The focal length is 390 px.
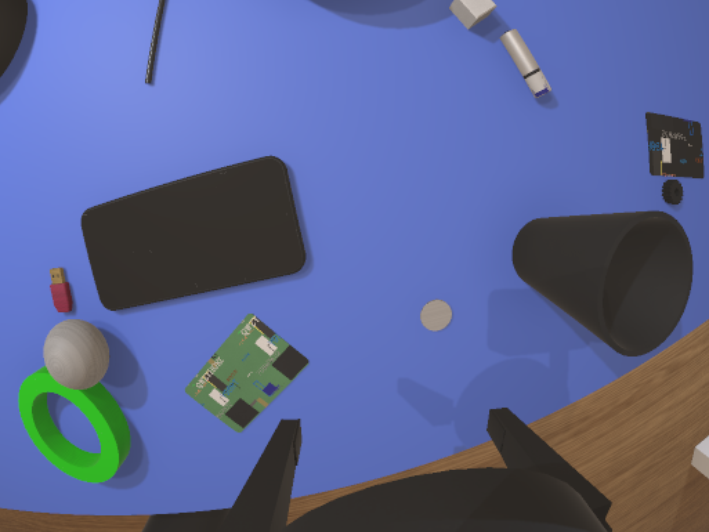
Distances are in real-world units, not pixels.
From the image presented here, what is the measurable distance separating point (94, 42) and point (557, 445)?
1.41 metres

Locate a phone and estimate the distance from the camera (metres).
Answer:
[195,235], 0.234 metres

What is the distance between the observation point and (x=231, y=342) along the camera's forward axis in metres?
0.26

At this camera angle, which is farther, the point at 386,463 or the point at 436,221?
the point at 386,463

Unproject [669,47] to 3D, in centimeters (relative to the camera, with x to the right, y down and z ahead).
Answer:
(29.4, -19.7, 23.2)

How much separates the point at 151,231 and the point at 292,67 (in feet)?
0.47

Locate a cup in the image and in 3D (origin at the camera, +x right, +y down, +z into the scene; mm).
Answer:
[632,279], at (167, 10, 191)

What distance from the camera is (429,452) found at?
0.924ft

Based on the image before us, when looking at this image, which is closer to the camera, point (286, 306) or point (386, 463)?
point (286, 306)

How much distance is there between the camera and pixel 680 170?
0.25 meters

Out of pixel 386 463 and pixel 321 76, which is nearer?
pixel 321 76

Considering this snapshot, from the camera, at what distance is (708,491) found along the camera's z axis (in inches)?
48.71

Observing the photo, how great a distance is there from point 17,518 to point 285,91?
216.7cm

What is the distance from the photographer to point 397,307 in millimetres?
258

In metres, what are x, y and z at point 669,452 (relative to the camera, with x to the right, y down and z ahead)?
(1.327, 0.801, 1.117)

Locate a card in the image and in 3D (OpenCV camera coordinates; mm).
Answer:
[246, 373], at (-76, 77, 260)

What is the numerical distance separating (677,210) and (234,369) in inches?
15.48

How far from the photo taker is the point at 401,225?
24.8cm

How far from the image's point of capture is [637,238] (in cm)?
17.9

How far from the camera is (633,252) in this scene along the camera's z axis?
0.19m

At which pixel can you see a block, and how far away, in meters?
[471,6], 0.204 meters

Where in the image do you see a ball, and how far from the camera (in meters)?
(76, 354), 0.207 meters

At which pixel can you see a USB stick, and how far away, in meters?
(60, 290), 0.236 meters
